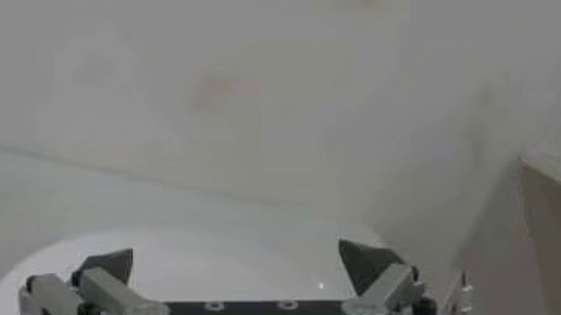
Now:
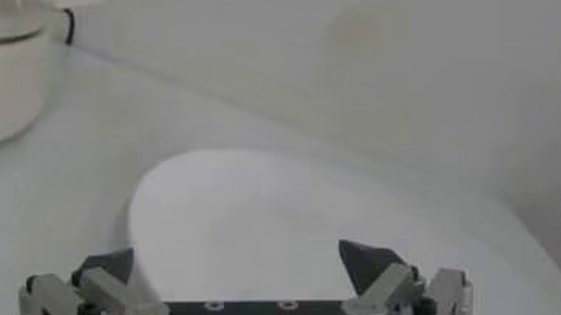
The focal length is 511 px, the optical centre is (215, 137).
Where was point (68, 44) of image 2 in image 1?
out of view
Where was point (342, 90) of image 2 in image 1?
[215, 149]
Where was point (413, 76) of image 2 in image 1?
[277, 129]
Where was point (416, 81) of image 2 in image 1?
[280, 133]
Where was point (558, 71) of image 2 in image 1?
[400, 111]
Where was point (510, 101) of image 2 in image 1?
[364, 141]
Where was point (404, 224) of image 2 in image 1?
[268, 280]
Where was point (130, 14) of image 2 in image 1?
out of view
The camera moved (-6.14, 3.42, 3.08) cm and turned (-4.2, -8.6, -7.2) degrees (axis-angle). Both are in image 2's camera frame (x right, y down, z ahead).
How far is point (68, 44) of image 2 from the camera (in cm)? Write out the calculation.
Same point in image 1: out of view, so can't triangulate
Estimated depth ~ 71.7 cm
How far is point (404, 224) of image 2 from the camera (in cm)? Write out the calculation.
Same point in image 1: (268, 280)
Lens distortion: small
Without the rotation = (268, 280) rotated by (4.2, 8.6, 7.2) degrees = (329, 254)
Disparity in x = 329 - 404 = -75 px
Pixels from centre = 329 - 215 = 114 px
Depth = (focal length * move right - pixels from centre * move ahead) / disparity = (511 * (-6.14) - 114 * 3.08) / (-75) = (-3137.54 - 351.12) / (-75) = -3488.66 / (-75) = 46.5 cm
